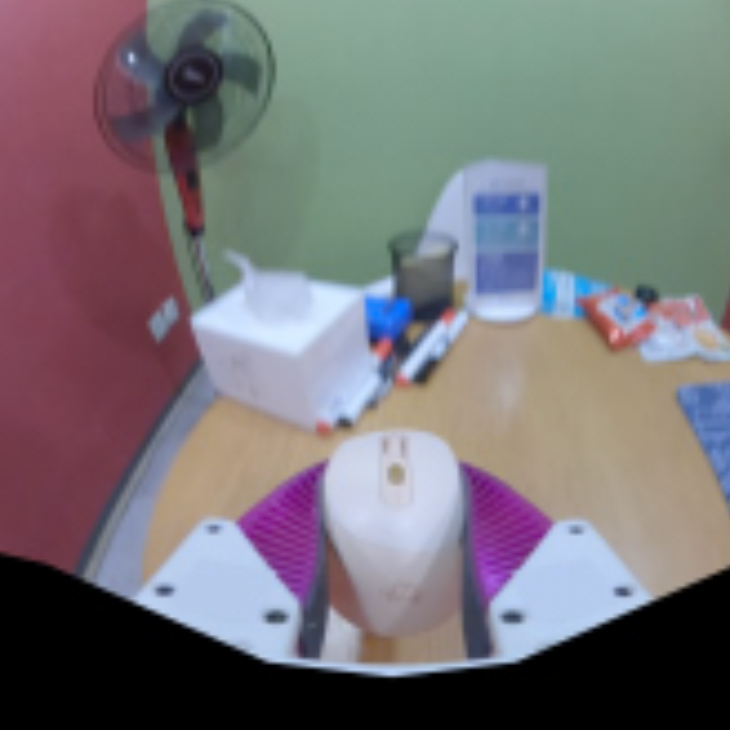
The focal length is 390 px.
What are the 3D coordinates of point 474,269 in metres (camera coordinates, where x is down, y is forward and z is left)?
(-0.119, 0.466, -0.136)

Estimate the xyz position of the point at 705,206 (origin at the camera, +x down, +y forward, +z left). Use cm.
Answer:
(-56.3, 94.6, -129.4)

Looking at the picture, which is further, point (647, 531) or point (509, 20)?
point (509, 20)

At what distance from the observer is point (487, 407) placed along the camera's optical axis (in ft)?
1.226

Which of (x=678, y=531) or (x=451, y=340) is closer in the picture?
(x=678, y=531)

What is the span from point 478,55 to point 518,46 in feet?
0.441

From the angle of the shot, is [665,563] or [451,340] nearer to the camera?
[665,563]

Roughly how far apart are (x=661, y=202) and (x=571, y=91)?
1.734ft

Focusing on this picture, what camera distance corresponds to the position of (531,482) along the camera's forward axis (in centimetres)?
29.5

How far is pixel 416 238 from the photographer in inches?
19.41

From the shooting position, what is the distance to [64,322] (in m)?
0.867

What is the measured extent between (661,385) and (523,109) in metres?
0.988

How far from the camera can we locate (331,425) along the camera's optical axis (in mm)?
360

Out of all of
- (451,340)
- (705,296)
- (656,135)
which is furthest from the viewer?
(705,296)

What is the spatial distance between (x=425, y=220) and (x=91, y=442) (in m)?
1.325

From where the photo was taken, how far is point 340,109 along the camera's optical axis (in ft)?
3.289

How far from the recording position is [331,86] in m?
0.957

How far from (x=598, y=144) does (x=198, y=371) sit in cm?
182.9

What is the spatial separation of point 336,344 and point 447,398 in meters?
0.127

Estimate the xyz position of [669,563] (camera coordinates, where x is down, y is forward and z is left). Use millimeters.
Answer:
(167, 199, -231)

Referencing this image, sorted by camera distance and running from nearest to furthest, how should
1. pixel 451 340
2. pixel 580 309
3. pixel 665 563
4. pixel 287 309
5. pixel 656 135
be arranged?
pixel 665 563, pixel 287 309, pixel 451 340, pixel 580 309, pixel 656 135

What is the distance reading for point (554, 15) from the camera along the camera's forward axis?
2.258ft

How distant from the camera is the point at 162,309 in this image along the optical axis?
135.7 centimetres
